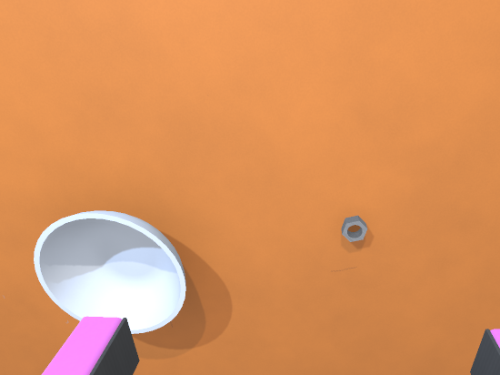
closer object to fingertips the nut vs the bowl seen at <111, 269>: The nut.
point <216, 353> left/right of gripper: Left.
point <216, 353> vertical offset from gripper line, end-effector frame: Down: 5.5 in.
